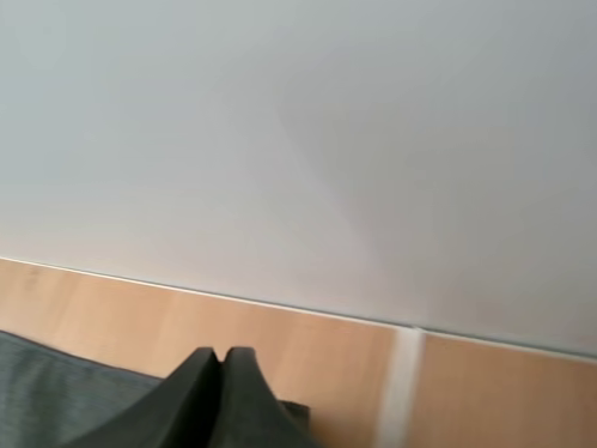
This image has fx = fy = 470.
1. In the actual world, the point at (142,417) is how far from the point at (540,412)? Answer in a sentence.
That's roughly 17.1 cm.
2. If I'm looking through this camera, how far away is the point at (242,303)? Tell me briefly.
25.7 cm from the camera.
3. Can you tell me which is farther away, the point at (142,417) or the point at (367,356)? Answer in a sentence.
The point at (367,356) is further away.
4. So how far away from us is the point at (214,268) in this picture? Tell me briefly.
Roughly 25.0 cm from the viewpoint.
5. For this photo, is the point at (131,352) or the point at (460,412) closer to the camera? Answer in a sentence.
The nearer one is the point at (460,412).
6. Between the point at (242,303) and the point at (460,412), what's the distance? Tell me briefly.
Somewhere around 12.2 cm.
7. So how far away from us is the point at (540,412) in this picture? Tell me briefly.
Around 18.5 cm.
